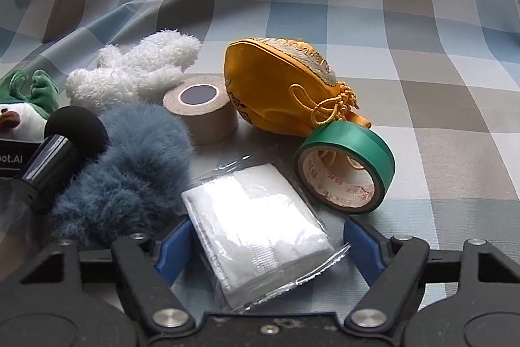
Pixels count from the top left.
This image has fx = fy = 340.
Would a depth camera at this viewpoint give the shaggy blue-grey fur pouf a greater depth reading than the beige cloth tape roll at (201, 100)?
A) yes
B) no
B
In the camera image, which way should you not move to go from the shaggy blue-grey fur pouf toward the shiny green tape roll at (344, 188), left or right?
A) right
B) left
B
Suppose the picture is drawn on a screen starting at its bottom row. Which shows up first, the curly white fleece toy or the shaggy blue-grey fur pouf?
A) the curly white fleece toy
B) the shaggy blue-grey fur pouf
B
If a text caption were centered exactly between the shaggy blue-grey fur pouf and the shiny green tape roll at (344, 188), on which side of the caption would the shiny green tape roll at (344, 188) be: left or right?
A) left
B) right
B
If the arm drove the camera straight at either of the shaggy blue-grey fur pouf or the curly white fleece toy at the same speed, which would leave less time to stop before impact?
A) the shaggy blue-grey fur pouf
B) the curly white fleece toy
A
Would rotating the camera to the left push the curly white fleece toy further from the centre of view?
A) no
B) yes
A
